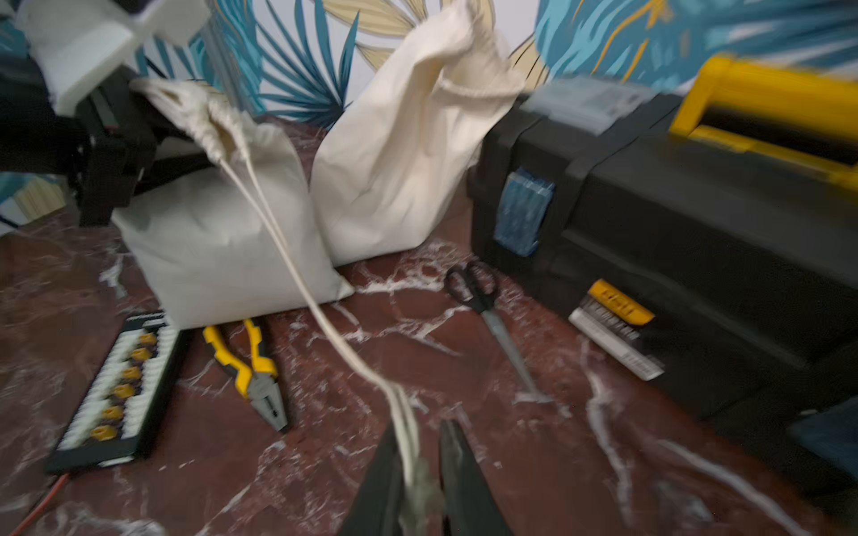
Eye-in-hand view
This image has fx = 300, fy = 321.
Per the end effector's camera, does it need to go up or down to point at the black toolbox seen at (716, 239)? up
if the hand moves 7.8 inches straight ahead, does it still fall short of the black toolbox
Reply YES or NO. NO
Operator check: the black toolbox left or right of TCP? right
